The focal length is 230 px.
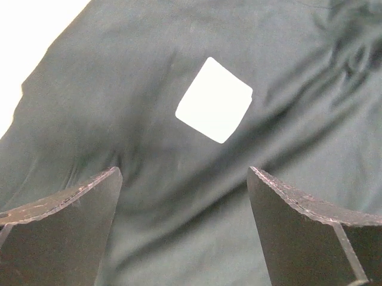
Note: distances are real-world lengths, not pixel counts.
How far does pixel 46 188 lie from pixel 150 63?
12.4cm

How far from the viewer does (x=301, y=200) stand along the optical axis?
8.9 cm

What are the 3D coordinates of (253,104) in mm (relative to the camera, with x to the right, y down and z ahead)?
(55, -38, 210)

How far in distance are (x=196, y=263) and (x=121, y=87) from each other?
0.182 meters

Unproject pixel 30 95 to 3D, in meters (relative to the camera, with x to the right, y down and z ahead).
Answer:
(-0.113, -0.035, 0.160)

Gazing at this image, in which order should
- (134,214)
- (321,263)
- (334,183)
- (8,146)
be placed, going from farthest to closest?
(334,183)
(134,214)
(8,146)
(321,263)

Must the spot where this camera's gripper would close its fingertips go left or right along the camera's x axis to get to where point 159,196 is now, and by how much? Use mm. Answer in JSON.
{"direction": "left", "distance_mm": 23}

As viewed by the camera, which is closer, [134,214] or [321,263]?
[321,263]

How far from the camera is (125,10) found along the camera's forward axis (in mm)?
165

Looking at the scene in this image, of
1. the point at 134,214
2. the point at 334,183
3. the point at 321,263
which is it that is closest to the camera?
the point at 321,263

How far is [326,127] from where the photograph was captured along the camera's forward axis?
240 millimetres

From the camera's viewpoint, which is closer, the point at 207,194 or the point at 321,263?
the point at 321,263

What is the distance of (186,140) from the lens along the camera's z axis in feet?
0.657

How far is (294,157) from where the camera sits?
0.237 meters

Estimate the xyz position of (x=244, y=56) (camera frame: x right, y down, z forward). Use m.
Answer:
(0.044, -0.076, 0.197)

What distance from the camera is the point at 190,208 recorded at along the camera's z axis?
21.7cm

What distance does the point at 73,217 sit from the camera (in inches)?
3.58

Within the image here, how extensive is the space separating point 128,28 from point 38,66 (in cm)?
6.8

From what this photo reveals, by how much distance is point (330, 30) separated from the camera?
215 mm

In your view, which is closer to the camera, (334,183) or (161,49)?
(161,49)

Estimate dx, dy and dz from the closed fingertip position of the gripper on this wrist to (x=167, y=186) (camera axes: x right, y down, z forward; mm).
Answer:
(-16, 19, 56)

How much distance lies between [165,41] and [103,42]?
0.147 feet

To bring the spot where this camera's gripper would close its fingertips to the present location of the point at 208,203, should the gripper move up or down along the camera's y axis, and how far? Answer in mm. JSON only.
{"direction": "down", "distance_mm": 38}

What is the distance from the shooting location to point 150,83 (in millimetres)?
181

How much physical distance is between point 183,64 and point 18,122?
127mm

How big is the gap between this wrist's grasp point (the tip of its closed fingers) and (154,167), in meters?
0.055

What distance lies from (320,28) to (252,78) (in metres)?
0.082
